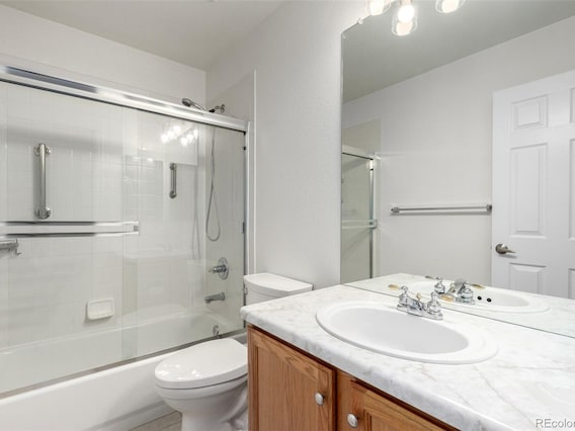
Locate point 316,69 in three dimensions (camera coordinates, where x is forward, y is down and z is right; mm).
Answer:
(1514, -781, 150)

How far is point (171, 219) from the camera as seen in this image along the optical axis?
2.19 m

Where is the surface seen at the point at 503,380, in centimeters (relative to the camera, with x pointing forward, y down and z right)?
(57, 32, 42)

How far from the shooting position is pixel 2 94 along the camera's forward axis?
1559 millimetres

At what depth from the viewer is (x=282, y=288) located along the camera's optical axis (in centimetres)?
149

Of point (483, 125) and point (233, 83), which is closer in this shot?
point (483, 125)

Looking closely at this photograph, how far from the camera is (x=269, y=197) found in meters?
1.87

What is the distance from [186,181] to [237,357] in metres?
1.42

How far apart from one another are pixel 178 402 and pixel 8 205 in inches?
63.4

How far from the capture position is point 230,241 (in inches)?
85.6

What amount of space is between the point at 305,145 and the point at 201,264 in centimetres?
128

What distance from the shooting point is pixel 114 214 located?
197 cm

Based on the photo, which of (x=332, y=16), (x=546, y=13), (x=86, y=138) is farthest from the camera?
(x=86, y=138)

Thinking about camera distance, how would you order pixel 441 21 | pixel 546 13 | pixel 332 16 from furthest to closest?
pixel 332 16
pixel 441 21
pixel 546 13

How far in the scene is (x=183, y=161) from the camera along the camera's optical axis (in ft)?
7.14

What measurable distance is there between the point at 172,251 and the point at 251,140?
1052 millimetres

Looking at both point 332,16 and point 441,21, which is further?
point 332,16

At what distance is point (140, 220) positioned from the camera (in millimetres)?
2010

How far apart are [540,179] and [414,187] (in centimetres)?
37

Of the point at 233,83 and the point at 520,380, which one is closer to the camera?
the point at 520,380

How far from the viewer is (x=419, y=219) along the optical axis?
1118 mm

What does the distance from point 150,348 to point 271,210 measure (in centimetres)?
115

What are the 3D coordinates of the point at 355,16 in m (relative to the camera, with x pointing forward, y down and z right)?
(1.33, -0.93, 0.32)
